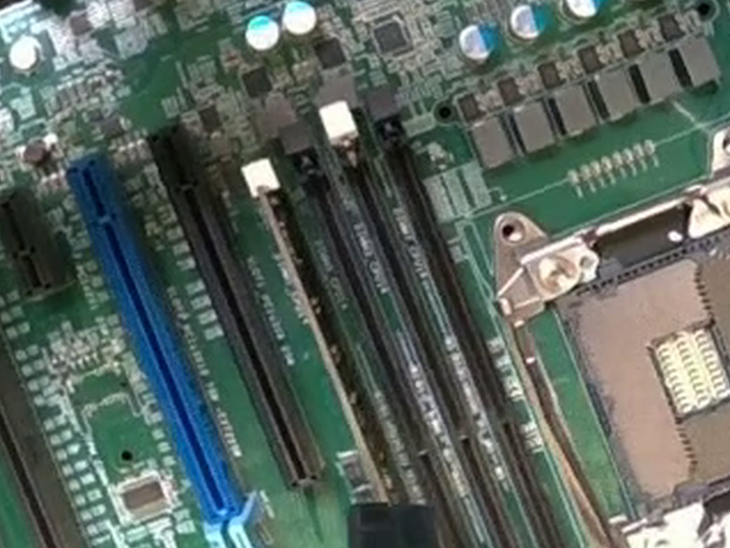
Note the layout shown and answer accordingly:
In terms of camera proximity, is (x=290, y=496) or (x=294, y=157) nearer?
(x=294, y=157)

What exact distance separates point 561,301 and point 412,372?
39 mm

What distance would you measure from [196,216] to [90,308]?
0.121 ft

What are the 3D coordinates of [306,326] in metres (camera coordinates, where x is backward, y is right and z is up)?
(-0.219, -0.014, -0.012)

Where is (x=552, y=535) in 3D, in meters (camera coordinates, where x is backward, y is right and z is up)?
(-0.223, 0.044, -0.062)

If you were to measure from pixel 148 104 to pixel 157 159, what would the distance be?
0.058 feet

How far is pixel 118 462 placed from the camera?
22.2 cm

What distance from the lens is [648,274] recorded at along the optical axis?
219 mm

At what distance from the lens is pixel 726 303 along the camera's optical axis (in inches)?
8.65

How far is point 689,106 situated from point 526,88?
0.039 meters

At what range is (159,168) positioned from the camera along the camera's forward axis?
205 mm

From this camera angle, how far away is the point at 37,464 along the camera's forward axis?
218mm

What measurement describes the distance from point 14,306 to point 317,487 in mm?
86

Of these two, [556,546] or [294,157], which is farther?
[556,546]

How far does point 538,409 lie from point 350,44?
98 mm

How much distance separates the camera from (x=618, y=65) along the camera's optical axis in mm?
215

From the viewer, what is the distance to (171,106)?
0.700 feet

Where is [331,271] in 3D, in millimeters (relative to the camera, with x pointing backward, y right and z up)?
(-218, -8, 1)

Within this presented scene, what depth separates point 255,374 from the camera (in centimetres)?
21.0

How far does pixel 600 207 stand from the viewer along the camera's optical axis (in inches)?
8.59
